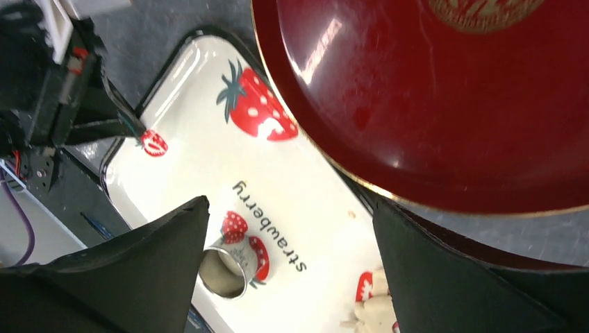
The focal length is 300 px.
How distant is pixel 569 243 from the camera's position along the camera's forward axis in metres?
0.205

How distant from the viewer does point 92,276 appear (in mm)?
63

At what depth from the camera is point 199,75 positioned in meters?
0.276

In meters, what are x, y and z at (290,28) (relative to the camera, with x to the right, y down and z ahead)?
(-0.002, -0.108, 0.230)

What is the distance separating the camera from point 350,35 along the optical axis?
0.215 meters

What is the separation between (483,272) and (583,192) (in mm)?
177

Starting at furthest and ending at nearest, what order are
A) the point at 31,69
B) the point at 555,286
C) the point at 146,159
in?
the point at 146,159, the point at 31,69, the point at 555,286

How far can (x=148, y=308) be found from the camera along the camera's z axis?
0.087 m

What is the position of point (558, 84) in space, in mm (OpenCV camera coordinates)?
(158, -50, 178)

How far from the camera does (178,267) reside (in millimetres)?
109

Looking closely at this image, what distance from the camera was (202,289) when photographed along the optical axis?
367mm

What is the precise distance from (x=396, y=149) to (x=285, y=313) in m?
0.216

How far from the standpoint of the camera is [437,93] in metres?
0.204

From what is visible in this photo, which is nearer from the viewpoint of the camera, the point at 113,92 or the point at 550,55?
the point at 550,55

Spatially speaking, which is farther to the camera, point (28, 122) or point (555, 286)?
point (28, 122)

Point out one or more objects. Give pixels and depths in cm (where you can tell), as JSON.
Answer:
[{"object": "red plate", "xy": [445, 97], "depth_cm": 20.2}, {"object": "metal ring", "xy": [224, 274]}, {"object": "strawberry tray", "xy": [194, 159], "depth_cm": 30.9}]

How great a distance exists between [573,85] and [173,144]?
32.3 centimetres

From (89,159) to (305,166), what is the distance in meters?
0.299
